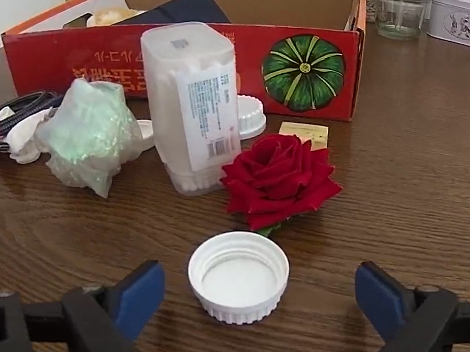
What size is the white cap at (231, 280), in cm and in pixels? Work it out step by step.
Actual span ≈ 4.2 cm
Edge pixels: (199, 303), (281, 248)
Apparent span = sqrt((281 - 199)^2 + (303 - 248)^2) = 99 px
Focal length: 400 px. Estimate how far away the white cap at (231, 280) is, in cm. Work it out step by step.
Distance from the camera = focal length * actual span / apparent span = 400 * 4.2 / 99 = 17.0 cm
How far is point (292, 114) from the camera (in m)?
0.297
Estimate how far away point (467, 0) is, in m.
0.452
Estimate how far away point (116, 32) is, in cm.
28.1
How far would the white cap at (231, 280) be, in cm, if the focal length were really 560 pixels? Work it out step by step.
Distance from the camera = focal length * actual span / apparent span = 560 * 4.2 / 99 = 23.8 cm
